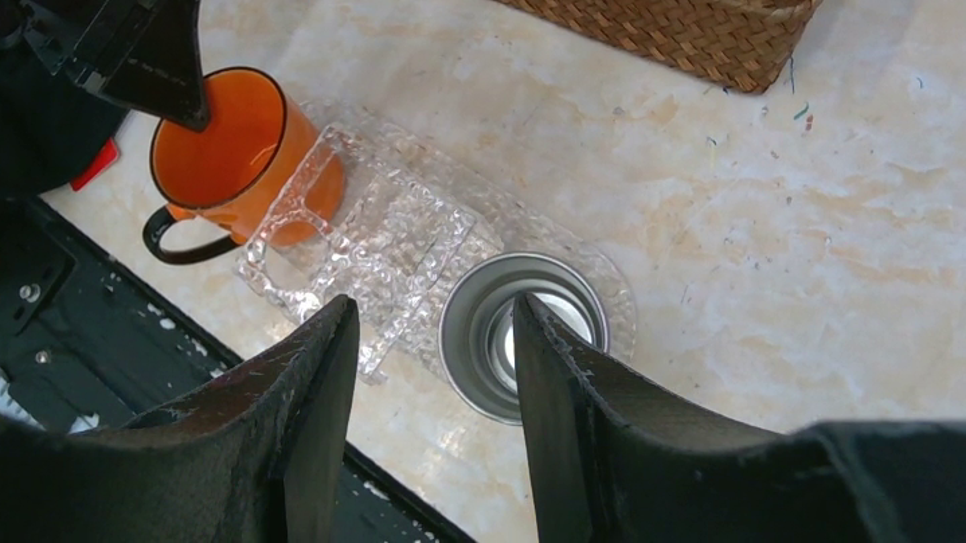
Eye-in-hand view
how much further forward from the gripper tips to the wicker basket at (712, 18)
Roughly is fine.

20 centimeters

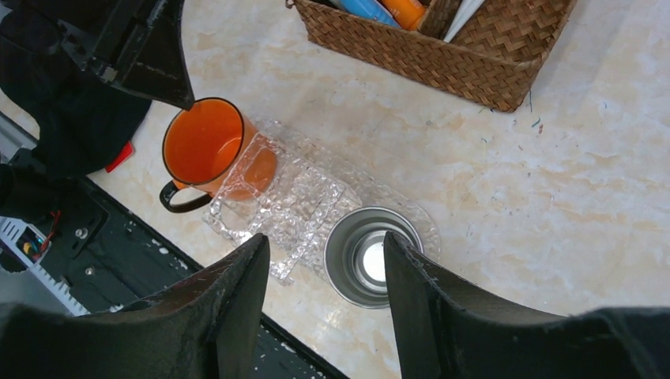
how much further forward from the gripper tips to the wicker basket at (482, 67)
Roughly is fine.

20 centimeters

